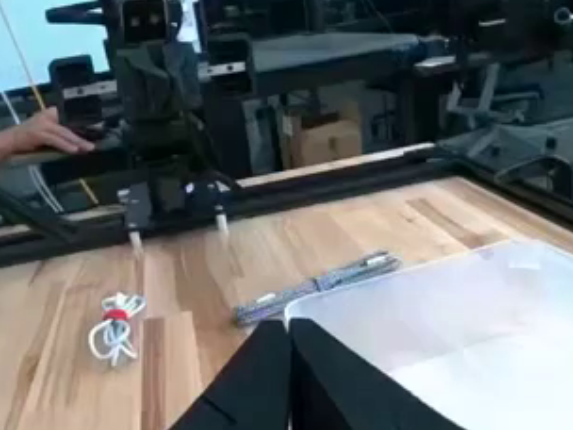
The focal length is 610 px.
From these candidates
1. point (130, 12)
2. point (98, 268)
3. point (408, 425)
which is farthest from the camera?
point (98, 268)

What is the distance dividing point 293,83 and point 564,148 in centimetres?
288.7

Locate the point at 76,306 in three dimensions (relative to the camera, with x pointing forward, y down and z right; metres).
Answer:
(0.580, 0.090, -0.206)

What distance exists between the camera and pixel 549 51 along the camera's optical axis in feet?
7.854

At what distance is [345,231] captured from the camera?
67.3cm

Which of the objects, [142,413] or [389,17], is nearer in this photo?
[142,413]

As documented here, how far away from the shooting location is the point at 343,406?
0.234 ft

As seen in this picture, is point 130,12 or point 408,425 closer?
point 408,425

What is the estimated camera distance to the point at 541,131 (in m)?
3.634

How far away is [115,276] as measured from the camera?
0.638 m

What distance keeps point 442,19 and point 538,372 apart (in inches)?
97.46

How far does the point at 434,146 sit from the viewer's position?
0.881 metres

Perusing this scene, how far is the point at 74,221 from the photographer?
0.763 metres

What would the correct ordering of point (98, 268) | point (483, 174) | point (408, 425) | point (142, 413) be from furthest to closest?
1. point (483, 174)
2. point (98, 268)
3. point (142, 413)
4. point (408, 425)

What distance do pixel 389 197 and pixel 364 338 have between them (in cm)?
37.7

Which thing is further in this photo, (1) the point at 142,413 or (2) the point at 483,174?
(2) the point at 483,174

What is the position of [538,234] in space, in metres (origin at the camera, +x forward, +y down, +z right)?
(0.596, 0.019, 0.236)

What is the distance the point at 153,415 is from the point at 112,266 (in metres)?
0.295

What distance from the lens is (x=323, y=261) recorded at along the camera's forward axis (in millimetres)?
606

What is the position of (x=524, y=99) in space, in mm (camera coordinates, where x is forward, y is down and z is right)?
(3585, -651, 1339)

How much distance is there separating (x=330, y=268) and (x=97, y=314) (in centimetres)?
22.7

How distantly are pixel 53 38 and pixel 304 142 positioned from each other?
56.76 inches

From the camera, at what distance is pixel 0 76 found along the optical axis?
2871 millimetres
